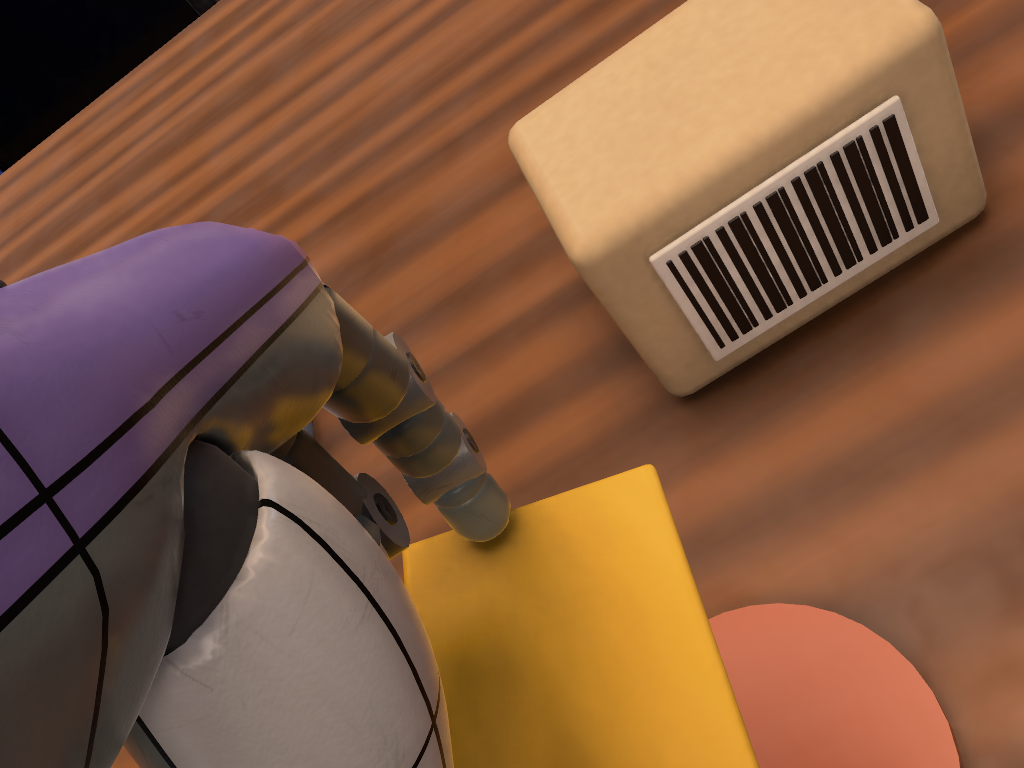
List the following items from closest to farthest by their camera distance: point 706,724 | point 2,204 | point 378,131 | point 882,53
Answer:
1. point 706,724
2. point 882,53
3. point 378,131
4. point 2,204

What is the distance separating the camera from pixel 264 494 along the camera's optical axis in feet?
0.296

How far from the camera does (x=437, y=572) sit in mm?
212

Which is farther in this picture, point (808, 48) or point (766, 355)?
point (766, 355)

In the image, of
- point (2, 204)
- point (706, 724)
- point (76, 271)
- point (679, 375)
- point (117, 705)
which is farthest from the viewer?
point (2, 204)

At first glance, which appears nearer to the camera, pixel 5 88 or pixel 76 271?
pixel 76 271

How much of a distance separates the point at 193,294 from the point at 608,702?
0.114 metres

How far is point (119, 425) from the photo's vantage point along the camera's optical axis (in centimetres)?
7.7

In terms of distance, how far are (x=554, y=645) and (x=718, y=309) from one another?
16.9 centimetres

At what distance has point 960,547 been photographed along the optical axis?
0.283m

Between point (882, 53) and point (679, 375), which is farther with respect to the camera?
point (679, 375)

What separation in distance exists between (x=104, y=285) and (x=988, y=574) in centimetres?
25.7

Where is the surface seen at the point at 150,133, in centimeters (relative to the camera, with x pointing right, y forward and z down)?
(-30.0, 81.2, -20.8)

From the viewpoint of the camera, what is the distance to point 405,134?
0.587 metres

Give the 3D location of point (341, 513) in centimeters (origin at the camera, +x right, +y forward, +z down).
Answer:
(-1.7, 9.7, 1.3)

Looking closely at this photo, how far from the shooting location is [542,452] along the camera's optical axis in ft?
1.272

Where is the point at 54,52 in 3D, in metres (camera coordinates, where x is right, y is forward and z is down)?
(-1.186, 2.533, -0.859)

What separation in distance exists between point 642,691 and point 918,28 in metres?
0.213

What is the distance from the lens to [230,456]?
0.329ft

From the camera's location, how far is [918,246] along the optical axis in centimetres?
33.9

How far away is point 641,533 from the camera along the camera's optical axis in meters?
0.201

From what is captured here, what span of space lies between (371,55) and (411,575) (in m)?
0.538
